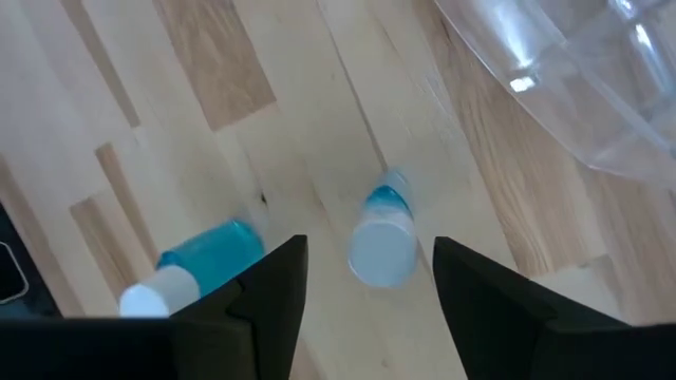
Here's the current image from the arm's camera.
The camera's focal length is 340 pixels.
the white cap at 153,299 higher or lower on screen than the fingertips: lower
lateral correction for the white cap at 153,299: left
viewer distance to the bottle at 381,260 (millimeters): 108
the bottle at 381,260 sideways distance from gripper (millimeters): 3 to the right
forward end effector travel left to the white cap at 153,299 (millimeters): 13
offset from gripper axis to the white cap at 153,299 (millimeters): 82 to the left / 30 down
